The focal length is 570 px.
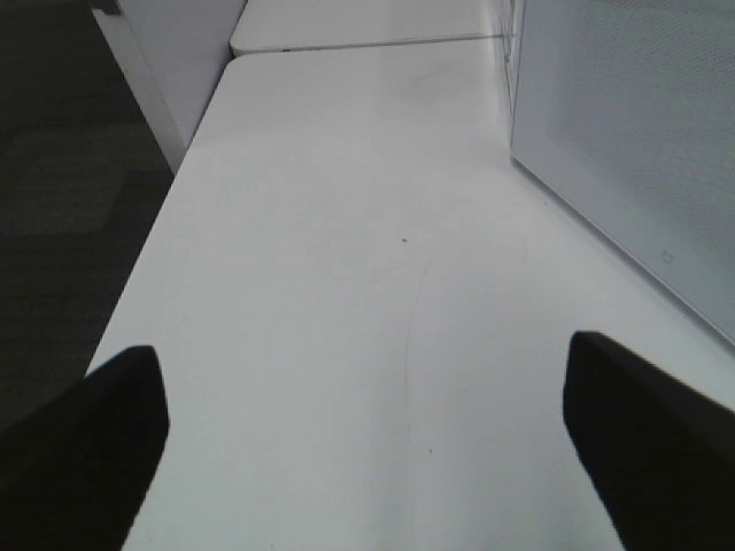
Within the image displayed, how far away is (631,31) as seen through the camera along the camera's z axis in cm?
34.7

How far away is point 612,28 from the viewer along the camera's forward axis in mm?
359

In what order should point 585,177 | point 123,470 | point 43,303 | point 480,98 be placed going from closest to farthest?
1. point 123,470
2. point 585,177
3. point 480,98
4. point 43,303

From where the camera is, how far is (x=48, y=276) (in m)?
1.580

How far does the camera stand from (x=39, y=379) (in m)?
1.352

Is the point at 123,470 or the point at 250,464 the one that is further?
the point at 250,464

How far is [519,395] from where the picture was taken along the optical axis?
384 mm

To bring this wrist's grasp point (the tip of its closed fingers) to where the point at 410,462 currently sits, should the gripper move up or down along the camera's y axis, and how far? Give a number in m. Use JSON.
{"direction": "down", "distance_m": 0.103}

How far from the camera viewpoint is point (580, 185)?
45.7cm

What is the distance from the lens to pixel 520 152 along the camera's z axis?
517 millimetres

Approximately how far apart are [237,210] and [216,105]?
0.197 m

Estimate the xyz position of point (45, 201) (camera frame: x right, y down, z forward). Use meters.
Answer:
(-1.011, -0.155, 1.808)

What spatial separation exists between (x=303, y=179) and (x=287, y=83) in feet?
0.606

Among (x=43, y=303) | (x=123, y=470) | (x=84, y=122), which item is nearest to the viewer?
(x=123, y=470)

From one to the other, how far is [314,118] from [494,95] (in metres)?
0.199

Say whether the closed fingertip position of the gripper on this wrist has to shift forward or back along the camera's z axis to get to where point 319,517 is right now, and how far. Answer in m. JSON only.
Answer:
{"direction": "forward", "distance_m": 0.228}

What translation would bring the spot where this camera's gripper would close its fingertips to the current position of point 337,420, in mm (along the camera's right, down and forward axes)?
(-19, 85, 268)

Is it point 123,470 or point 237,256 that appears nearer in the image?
point 123,470

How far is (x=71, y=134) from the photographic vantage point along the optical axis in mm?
2041

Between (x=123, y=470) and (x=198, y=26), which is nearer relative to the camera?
(x=123, y=470)

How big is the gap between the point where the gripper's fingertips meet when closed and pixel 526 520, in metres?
0.262

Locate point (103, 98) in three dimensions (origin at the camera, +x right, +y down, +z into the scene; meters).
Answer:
(-0.995, -0.580, 2.178)

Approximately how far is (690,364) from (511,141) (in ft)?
0.792

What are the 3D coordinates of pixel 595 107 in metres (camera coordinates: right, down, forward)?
(0.163, -0.101, 0.404)

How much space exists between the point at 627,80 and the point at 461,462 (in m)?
0.265

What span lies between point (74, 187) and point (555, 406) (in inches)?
71.93

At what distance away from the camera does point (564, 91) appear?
42.6 centimetres
